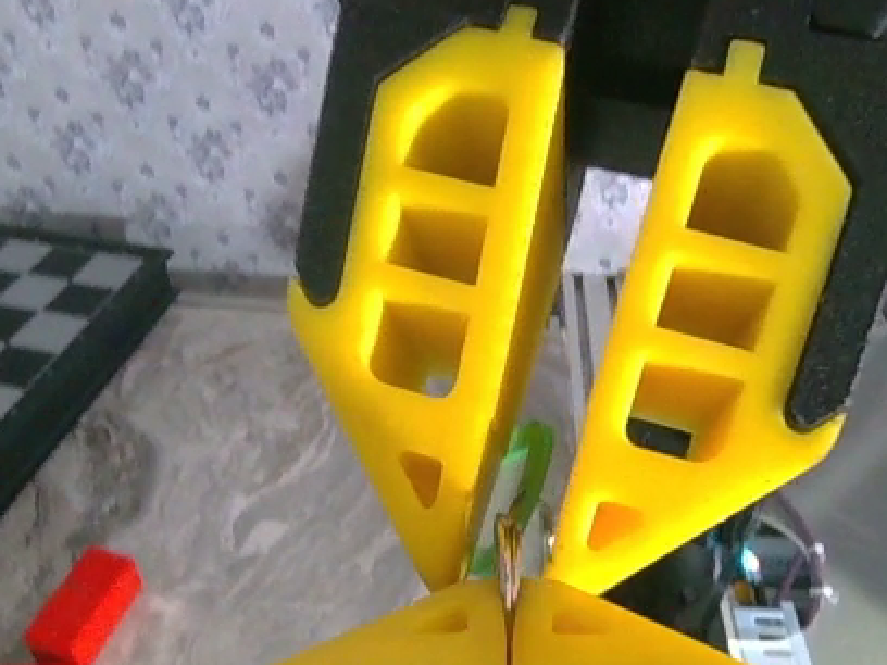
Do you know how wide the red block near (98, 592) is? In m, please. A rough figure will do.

0.04 meters

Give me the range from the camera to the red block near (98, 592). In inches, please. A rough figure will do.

18 inches

